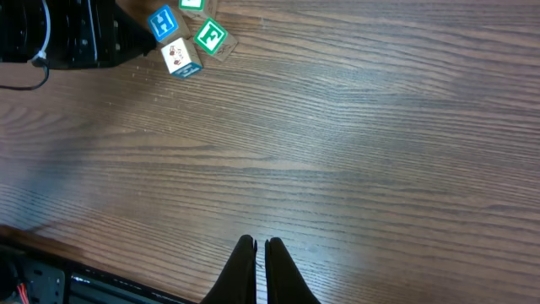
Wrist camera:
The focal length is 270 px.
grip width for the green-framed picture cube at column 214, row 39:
3.9 cm
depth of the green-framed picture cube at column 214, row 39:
28.9 cm
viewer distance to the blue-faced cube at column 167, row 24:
30.0 cm
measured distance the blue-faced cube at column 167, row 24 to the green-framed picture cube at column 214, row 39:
6.0 cm
